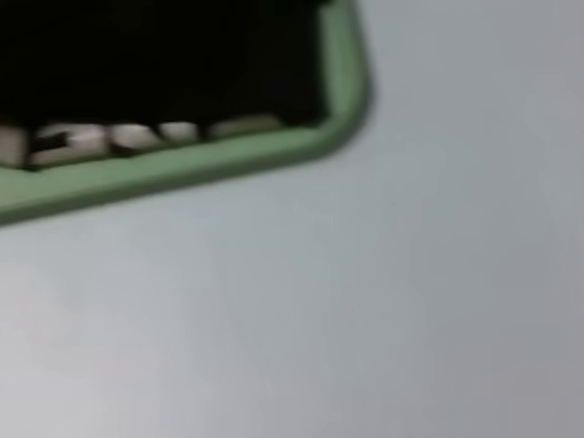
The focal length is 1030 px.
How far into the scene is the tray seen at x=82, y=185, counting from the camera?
Around 45cm.
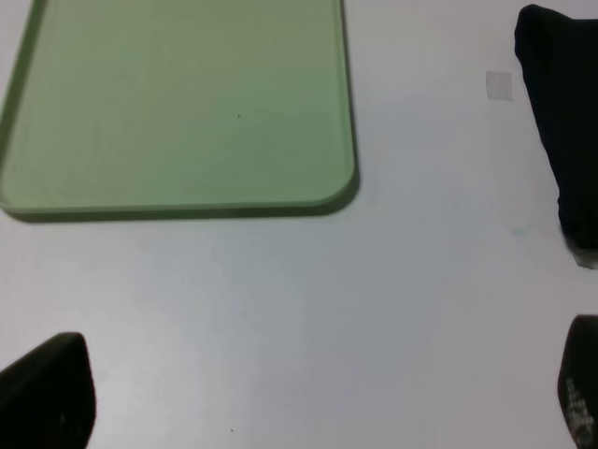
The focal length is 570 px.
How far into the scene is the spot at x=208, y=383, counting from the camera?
Around 34cm.
